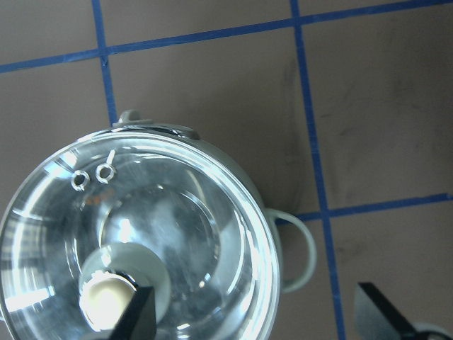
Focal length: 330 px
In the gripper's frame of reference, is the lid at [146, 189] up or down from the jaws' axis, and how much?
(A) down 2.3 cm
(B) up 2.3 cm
B

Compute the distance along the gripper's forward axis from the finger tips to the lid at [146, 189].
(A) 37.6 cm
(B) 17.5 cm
B

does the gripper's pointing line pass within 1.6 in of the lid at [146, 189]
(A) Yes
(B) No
B

